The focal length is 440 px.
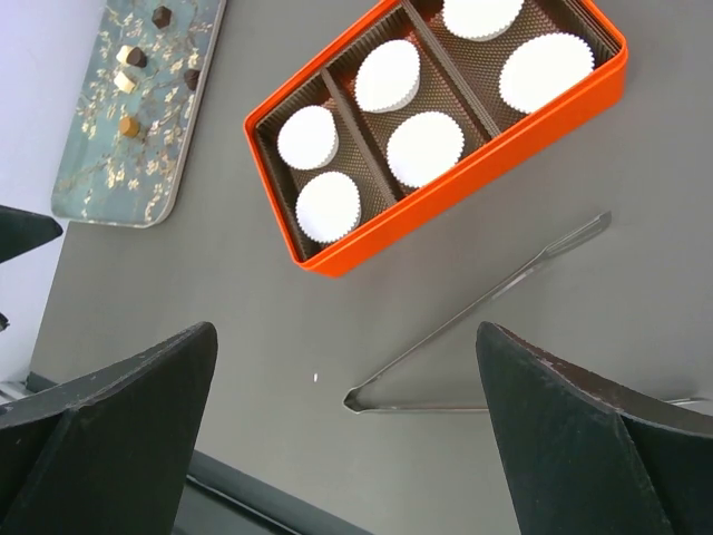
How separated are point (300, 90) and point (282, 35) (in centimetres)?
15.1

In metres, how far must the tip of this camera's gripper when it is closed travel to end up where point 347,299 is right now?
0.30

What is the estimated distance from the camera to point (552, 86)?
35.6 centimetres

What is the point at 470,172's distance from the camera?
0.36m

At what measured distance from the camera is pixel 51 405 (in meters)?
0.08

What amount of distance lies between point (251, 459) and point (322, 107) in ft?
1.29

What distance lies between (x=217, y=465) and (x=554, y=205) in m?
0.44

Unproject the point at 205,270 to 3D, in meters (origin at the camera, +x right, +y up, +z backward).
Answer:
(-0.190, 0.001, -0.550)

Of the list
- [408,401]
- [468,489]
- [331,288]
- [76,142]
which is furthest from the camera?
[76,142]

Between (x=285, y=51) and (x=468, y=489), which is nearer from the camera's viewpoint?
(x=468, y=489)

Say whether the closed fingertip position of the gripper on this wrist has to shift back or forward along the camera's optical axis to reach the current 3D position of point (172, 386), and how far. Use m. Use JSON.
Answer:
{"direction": "back", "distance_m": 0.038}

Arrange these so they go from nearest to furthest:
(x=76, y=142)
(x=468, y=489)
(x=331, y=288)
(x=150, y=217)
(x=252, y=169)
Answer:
(x=468, y=489), (x=331, y=288), (x=252, y=169), (x=150, y=217), (x=76, y=142)

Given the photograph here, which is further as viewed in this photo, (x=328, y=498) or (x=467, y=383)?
(x=328, y=498)

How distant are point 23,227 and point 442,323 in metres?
0.32

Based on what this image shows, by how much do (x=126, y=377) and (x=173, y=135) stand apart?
2.017 ft

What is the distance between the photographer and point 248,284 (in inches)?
20.14

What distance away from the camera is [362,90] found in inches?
17.56

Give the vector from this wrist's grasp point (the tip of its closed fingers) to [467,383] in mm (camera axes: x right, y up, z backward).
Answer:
(99, -77, -226)

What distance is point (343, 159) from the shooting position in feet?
1.51

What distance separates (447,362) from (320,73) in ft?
1.05

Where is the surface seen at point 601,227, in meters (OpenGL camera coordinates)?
(0.197, 0.035, -0.349)

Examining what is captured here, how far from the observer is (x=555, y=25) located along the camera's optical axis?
384mm

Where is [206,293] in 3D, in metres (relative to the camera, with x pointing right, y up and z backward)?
(-0.186, -0.028, -0.541)

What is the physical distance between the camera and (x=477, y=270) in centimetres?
39.0

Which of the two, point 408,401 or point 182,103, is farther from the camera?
point 182,103

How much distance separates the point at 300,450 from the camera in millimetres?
440

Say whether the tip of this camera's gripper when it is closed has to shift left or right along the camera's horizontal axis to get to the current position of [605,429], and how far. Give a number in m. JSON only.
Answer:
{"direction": "right", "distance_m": 0.046}
